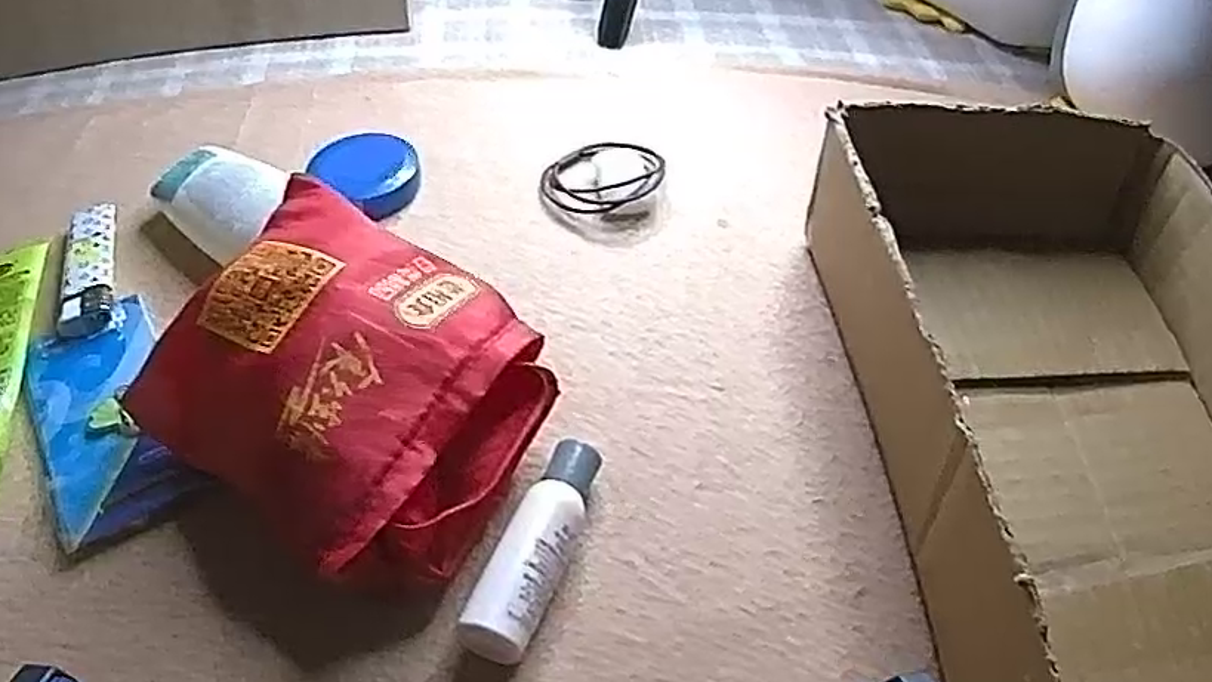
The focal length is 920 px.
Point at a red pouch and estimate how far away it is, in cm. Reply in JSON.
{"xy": [355, 383], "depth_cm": 25.5}
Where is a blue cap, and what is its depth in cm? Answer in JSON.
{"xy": [372, 170], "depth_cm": 38.0}
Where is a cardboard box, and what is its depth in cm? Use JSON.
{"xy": [1152, 518], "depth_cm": 25.3}
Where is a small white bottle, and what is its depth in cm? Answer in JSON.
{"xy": [527, 564], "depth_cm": 25.2}
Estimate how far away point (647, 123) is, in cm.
40.8
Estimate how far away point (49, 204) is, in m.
0.408
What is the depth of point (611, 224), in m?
0.365
